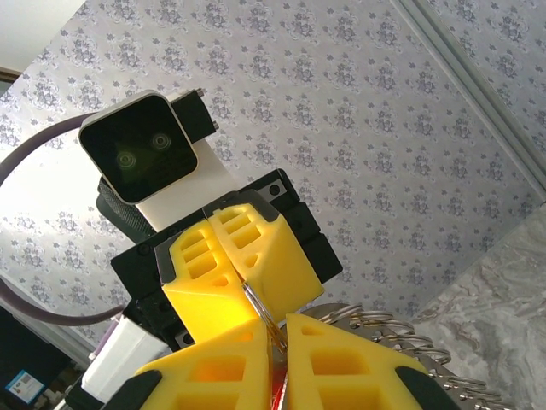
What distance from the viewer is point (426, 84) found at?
69.8cm

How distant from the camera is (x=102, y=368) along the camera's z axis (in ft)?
1.211

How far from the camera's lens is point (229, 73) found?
673 mm

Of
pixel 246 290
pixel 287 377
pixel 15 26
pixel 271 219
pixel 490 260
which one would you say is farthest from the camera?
pixel 15 26

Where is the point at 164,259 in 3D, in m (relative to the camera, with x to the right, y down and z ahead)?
(-0.044, 0.022, 0.133)

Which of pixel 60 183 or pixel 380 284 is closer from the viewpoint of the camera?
pixel 60 183

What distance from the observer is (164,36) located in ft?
2.137

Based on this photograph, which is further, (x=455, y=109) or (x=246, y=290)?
(x=455, y=109)

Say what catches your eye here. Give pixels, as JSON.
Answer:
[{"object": "keys", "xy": [281, 394]}, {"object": "keyring", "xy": [260, 310]}]

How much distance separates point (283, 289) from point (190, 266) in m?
0.036

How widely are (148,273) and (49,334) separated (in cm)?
76.7

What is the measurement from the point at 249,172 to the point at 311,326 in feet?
2.110

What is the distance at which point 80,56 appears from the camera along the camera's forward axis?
65.0 centimetres

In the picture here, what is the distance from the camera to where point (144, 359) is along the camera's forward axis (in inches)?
13.14

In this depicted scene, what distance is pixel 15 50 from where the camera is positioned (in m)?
2.100

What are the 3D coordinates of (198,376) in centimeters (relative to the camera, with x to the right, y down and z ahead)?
(-1.5, 3.4, 6.6)

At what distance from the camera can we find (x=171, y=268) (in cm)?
12.4

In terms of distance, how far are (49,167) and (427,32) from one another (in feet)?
2.695
